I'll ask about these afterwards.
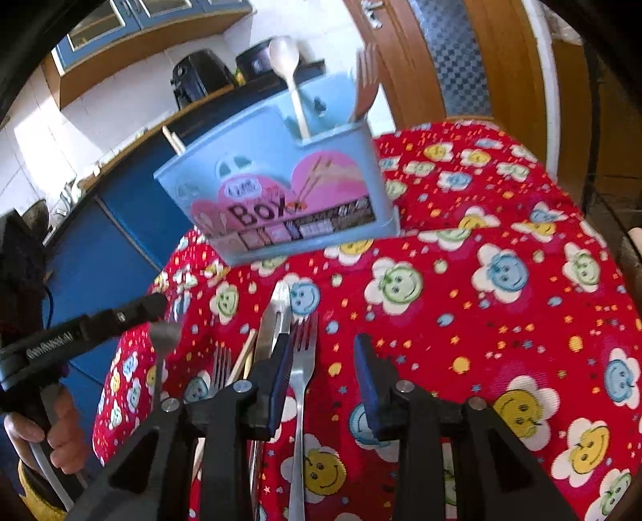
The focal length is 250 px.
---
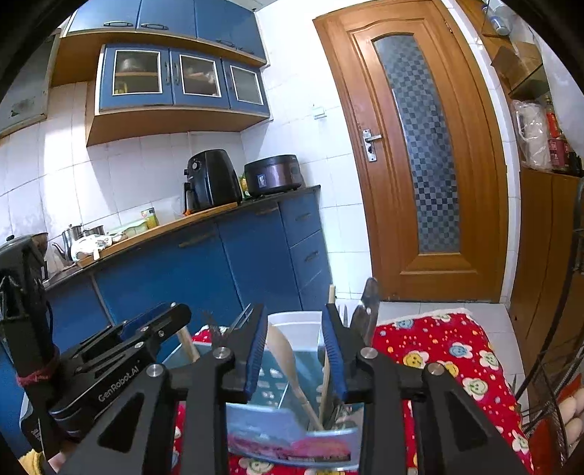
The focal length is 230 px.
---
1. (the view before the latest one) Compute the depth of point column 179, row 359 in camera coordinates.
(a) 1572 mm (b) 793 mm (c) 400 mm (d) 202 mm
d
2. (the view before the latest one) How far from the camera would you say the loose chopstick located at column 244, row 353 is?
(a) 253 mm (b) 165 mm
b
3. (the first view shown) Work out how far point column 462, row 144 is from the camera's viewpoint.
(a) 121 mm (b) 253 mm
b
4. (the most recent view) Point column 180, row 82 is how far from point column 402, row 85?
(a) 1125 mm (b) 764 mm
a
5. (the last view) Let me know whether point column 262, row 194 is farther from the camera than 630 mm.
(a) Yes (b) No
a
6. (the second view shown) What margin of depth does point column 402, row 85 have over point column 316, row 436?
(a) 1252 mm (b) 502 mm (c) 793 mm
c
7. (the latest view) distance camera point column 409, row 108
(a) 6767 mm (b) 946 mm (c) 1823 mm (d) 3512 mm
b
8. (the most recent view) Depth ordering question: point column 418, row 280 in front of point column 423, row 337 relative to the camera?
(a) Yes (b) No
b
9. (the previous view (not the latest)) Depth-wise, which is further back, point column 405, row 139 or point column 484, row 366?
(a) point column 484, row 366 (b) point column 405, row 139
b
